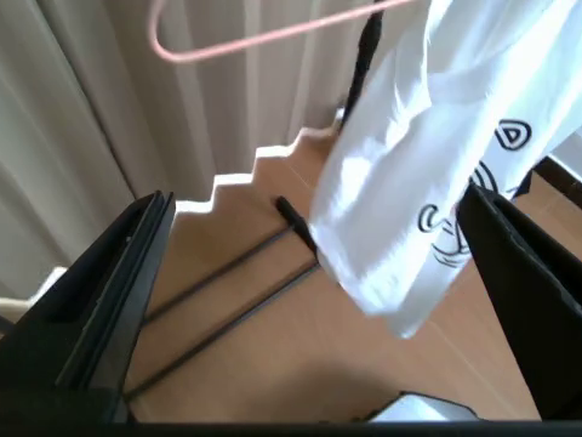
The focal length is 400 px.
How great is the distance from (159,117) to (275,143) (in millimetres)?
492

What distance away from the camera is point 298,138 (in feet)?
4.670

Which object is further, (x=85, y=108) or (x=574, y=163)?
(x=574, y=163)

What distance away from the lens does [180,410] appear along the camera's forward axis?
41.93 inches

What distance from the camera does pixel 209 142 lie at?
1158 mm

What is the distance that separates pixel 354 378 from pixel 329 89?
895mm

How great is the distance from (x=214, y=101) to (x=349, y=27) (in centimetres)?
42.1

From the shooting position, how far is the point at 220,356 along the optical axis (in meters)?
1.147

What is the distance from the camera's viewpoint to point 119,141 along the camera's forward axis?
927 millimetres

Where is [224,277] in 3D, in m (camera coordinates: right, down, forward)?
(-0.214, 0.190, 1.269)

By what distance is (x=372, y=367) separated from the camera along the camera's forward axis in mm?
1168

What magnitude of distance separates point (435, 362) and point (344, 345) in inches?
11.16

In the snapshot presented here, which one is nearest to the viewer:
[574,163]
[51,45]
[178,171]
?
[51,45]

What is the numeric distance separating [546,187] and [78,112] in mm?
1674

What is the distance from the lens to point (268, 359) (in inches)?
45.48

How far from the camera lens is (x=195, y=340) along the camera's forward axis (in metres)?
1.160

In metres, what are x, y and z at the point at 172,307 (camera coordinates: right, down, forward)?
(-0.363, 0.273, 1.199)

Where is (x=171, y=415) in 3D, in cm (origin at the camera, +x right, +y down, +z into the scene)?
(-32.4, 53.4, 105.4)

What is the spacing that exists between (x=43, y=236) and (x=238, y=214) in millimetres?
599

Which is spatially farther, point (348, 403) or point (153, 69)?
point (348, 403)

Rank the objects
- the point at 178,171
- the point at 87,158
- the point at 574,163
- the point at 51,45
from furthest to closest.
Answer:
the point at 574,163
the point at 178,171
the point at 87,158
the point at 51,45

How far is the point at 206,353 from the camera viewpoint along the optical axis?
1.148 meters
